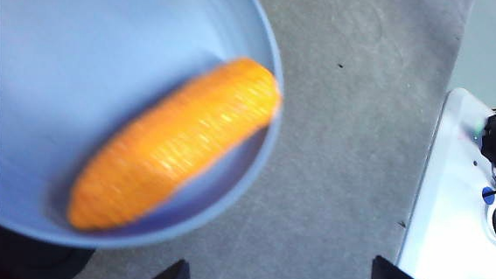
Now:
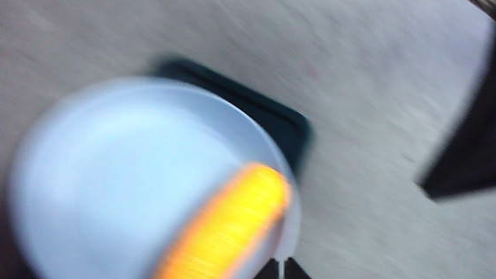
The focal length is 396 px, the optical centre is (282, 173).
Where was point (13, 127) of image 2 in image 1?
out of view
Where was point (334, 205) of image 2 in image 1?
hidden
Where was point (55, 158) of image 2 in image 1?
out of view
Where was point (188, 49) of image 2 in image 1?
out of view
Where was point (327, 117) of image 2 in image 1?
out of view
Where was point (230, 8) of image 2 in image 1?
out of view
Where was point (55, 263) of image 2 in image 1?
out of view
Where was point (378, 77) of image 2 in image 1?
out of view
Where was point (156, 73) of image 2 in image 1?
out of view
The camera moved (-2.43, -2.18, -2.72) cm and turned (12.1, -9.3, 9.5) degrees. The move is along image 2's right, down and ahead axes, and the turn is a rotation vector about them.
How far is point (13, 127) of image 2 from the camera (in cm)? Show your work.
Match in image 1: out of view, so can't triangulate
Estimated depth ≈ 33.7 cm
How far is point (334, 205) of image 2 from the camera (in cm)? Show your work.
Match in image 1: hidden, so can't triangulate
Estimated depth ≈ 37.4 cm
